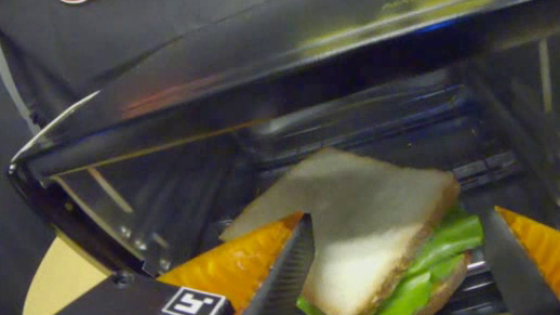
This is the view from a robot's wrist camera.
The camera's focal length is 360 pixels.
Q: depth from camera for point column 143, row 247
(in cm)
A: Approximately 22 cm.
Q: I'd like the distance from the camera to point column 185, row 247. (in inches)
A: Approximately 10 in.
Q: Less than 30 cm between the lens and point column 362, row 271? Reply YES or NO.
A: YES.
